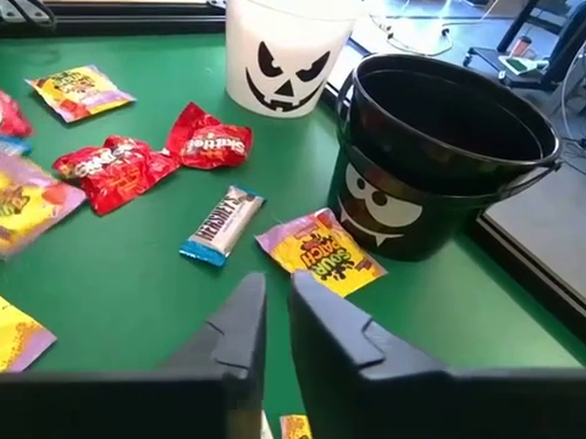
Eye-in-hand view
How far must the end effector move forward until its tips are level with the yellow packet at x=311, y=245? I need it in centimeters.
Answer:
18.3 centimeters.
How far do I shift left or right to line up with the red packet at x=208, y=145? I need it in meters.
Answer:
Left 0.045 meters.
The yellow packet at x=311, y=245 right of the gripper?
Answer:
Yes.
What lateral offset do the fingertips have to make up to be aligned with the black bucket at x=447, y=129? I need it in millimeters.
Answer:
Right 169 millimeters.
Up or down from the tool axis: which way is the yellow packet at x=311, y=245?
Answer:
Down.
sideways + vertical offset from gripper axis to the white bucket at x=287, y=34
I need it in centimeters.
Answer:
Right 2.9 centimeters, then up 8.9 centimeters.
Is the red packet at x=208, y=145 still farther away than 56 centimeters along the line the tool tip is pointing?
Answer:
No.
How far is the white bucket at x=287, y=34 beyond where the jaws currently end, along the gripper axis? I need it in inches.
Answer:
12.4 inches.
